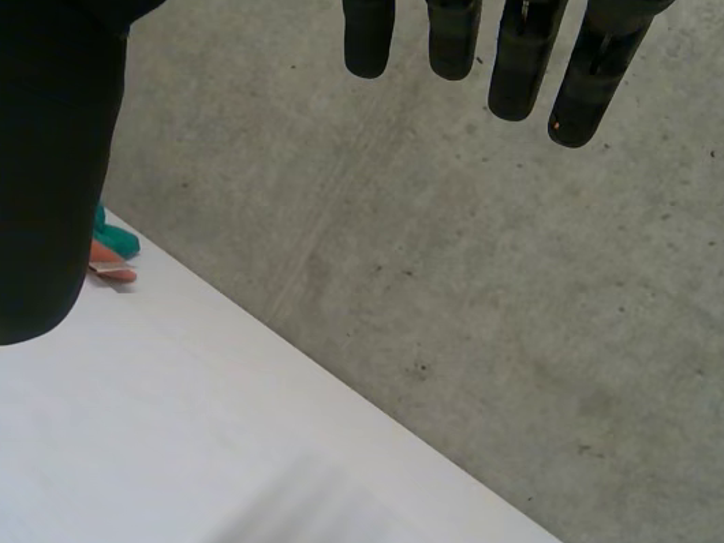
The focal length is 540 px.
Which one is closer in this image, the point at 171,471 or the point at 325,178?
the point at 171,471

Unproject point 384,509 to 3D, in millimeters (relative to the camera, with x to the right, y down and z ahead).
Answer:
(21, 219, 495)

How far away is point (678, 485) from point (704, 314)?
18.8 cm

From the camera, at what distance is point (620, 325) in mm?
596

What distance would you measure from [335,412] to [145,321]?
233 mm

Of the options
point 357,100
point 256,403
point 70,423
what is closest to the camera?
point 70,423

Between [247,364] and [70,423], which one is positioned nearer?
[70,423]

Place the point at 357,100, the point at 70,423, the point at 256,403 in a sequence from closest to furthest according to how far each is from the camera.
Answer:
the point at 70,423
the point at 256,403
the point at 357,100

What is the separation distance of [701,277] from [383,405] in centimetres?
38.7

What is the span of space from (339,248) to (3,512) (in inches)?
18.36

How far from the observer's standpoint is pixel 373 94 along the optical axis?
67.0 cm

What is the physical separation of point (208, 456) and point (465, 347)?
1.108 feet

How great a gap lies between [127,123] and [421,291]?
1.667 feet

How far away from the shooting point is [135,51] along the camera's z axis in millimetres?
783

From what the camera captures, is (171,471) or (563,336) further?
(563,336)

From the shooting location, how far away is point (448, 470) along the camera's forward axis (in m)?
0.638

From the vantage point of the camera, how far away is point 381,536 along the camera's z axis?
1.501 feet

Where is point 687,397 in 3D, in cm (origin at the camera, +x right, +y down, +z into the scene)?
(34.7, 13.5, 58.0)

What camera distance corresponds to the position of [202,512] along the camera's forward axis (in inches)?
14.81

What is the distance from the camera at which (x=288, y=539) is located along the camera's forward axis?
397 mm

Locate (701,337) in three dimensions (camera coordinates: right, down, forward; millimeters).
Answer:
(356, 70, 572)

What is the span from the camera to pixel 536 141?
2.008 ft

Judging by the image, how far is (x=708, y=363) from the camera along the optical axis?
57.1 cm
